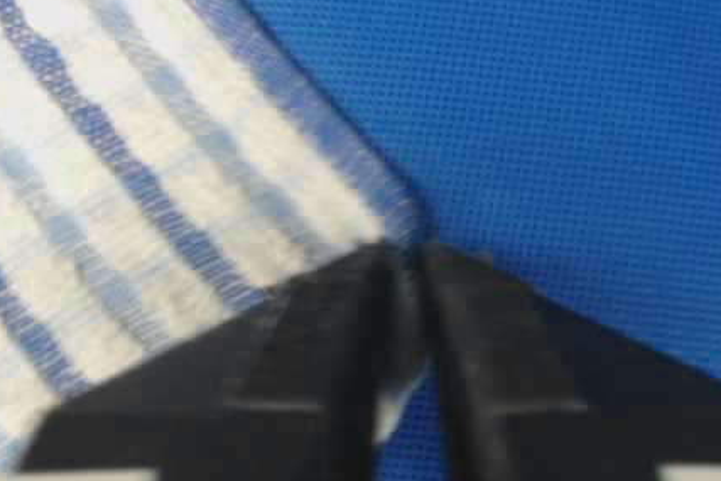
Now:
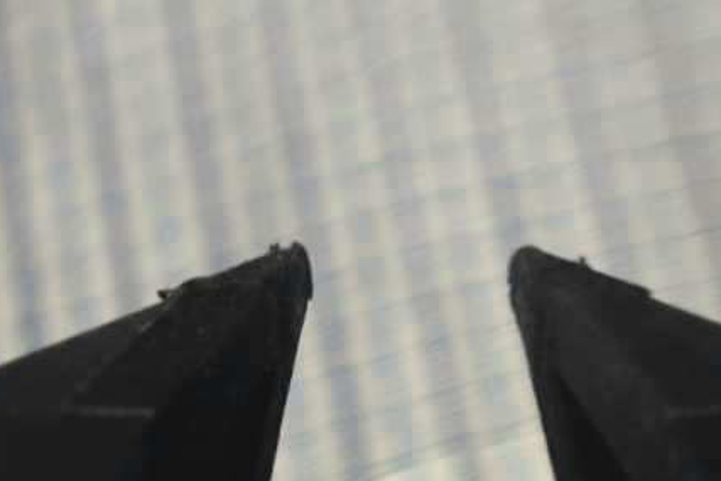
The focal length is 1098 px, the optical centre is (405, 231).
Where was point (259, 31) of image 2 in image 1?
out of view
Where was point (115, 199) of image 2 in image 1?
out of view
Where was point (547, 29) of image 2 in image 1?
out of view
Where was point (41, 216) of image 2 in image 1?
out of view
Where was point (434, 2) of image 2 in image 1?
out of view
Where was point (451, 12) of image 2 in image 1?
out of view
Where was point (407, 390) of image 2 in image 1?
out of view
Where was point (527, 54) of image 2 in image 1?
out of view
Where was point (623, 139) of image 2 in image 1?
out of view
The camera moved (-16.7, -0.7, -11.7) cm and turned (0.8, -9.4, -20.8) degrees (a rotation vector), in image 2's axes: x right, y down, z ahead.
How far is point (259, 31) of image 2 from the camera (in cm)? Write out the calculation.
In image 1: out of view, so can't triangulate
Depth by eye ≈ 31.0 cm
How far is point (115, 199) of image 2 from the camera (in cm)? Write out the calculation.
In image 1: out of view, so can't triangulate
Depth by eye ≈ 30.1 cm
